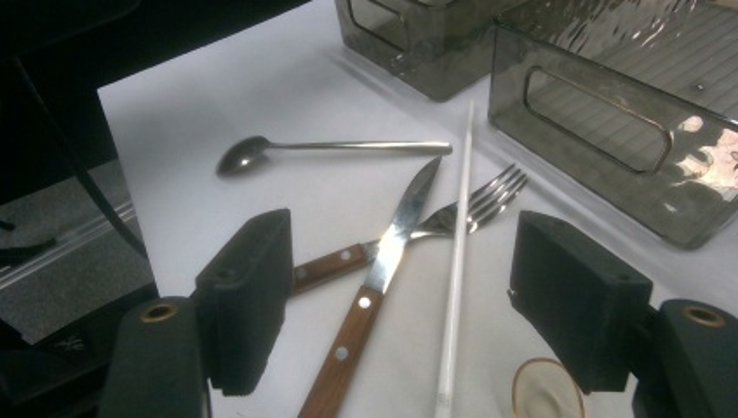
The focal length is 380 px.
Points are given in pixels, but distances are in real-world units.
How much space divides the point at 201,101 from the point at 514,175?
0.294 m

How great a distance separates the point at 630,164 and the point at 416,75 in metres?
0.165

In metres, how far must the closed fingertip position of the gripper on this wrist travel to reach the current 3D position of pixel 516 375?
0.096

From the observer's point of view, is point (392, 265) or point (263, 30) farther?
point (263, 30)

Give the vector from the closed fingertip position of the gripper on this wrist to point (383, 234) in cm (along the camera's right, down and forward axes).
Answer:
(0.1, 0.9, 12.0)

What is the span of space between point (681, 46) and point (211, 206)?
1.265 feet

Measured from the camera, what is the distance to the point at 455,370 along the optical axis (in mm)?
177

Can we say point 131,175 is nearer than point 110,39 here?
Yes

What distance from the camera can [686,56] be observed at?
29.1 centimetres

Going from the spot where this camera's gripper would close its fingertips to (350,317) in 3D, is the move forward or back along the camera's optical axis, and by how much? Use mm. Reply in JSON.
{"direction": "forward", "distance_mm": 78}

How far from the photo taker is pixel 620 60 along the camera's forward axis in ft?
0.985

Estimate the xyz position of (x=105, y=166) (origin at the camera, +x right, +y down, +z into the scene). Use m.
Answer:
(-0.941, -0.154, 1.343)

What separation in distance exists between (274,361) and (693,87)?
33.3 cm

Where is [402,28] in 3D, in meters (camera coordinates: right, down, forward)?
(0.026, -0.137, 0.286)

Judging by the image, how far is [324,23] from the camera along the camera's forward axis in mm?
427

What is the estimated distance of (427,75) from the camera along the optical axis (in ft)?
0.968

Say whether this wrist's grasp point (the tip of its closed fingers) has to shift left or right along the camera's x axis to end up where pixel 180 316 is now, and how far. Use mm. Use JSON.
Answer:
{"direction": "left", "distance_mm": 41}

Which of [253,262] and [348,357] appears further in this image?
[348,357]

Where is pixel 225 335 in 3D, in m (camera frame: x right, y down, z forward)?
(-0.026, 0.023, 0.068)

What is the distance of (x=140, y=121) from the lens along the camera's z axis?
0.356 metres

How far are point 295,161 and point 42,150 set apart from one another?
4.458ft

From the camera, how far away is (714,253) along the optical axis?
0.632 ft

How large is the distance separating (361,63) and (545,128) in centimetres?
19.6

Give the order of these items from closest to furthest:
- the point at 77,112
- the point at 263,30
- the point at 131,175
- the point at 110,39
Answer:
the point at 131,175, the point at 263,30, the point at 110,39, the point at 77,112

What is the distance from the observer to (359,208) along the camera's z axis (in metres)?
0.249

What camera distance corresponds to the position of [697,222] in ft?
0.589

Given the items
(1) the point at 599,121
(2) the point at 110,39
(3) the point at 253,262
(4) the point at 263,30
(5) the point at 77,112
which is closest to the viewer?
(3) the point at 253,262
